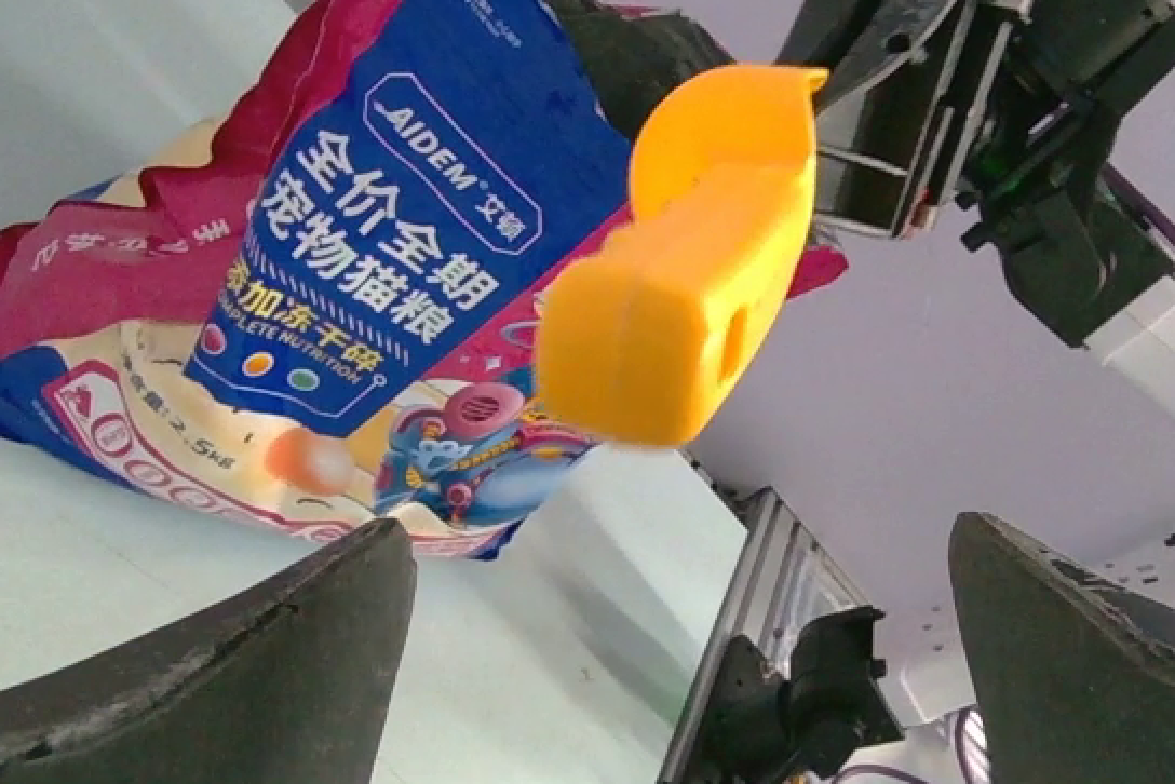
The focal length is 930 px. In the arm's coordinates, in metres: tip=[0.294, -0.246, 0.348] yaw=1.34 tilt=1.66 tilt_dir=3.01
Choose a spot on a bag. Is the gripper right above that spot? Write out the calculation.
Bag: at (253, 327)
Going straight down, the gripper lands: below the picture
Error right in the picture ≈ -0.045 m
Error up in the picture ≈ 0.176 m
Picture right, in the arm's axes = (cos(yaw), sin(yaw)) = (cos(1.34), sin(1.34)) = (0.229, 0.973)
Picture up, in the arm's axes = (-sin(yaw), cos(yaw)) = (-0.973, 0.229)
Move = error right · picture right + error up · picture up = -0.045 · (0.229, 0.973) + 0.176 · (-0.973, 0.229) = (-0.182, -0.003) m
Target = tip + move = (0.294, -0.246) + (-0.182, -0.003) = (0.112, -0.249) m
Length of the move = √((-0.182)² + (-0.003)²) = 0.182 m
Lined up (within 0.02 m)? 0.182 ≥ 0.02, so no
